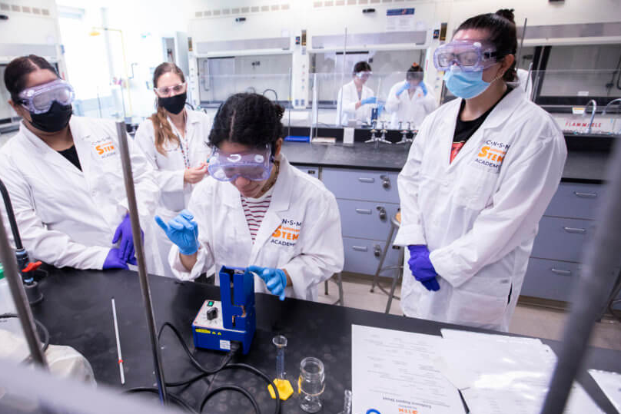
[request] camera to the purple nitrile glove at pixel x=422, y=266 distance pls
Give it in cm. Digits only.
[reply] 131.1
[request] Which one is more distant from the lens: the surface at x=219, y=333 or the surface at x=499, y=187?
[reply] surface at x=499, y=187
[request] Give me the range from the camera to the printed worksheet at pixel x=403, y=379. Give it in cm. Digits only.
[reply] 83.4
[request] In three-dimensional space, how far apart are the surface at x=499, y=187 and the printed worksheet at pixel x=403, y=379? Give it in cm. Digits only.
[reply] 64.9
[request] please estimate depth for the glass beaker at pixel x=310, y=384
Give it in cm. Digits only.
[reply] 79.6
